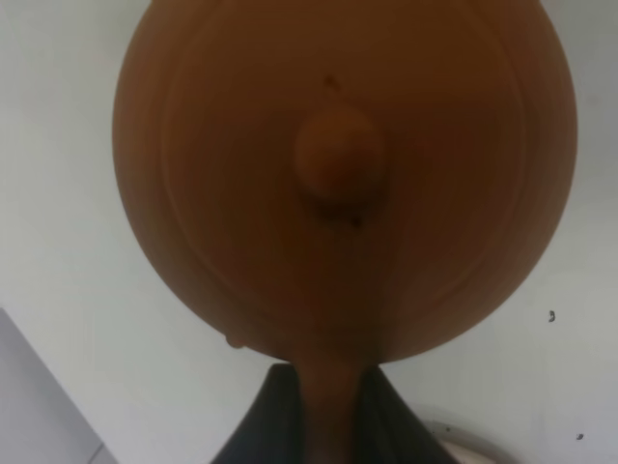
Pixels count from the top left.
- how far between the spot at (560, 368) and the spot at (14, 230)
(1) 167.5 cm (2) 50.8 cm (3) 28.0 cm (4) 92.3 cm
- (3)
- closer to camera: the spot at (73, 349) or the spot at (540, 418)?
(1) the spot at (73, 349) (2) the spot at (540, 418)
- (2)
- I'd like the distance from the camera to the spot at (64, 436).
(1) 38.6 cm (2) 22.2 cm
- (1)
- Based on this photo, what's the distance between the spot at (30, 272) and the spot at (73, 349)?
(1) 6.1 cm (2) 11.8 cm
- (1)
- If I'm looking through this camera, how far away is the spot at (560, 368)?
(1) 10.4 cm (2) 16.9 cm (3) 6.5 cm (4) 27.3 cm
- (4)
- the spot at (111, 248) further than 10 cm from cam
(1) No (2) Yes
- (2)
